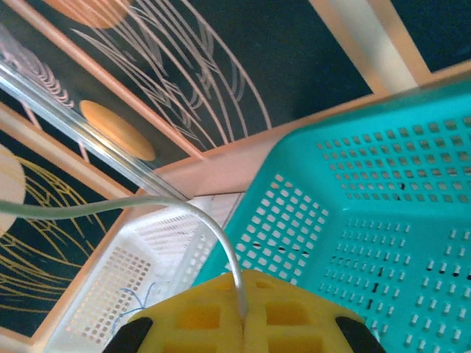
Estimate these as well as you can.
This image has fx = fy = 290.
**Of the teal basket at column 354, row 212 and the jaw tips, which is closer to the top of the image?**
the teal basket at column 354, row 212

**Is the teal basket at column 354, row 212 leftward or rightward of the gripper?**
right

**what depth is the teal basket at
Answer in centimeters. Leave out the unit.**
31.4

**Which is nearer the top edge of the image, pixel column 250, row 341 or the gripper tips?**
the gripper tips

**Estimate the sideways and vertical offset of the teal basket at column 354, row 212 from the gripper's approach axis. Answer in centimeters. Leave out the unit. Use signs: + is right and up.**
12.6, -10.0

